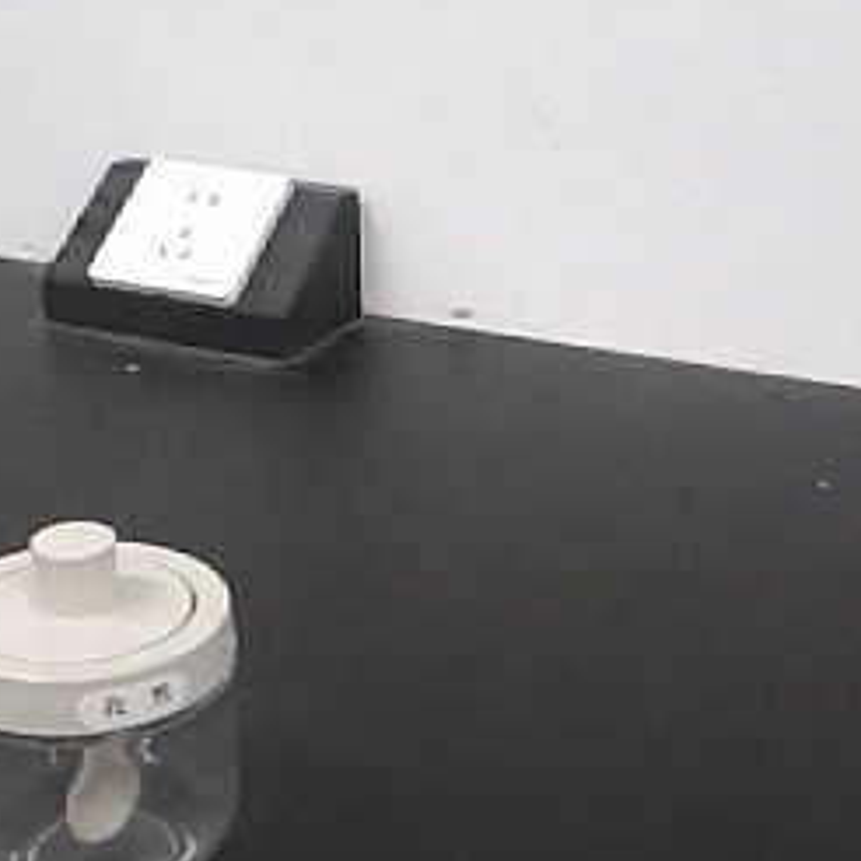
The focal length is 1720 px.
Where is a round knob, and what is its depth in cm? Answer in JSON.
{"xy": [78, 582], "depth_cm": 44.7}
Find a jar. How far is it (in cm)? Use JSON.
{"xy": [85, 652], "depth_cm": 43.8}
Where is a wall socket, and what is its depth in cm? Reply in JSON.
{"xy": [194, 225], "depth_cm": 89.2}
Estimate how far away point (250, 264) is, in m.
0.874
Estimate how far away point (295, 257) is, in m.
0.874
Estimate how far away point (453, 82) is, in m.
0.859
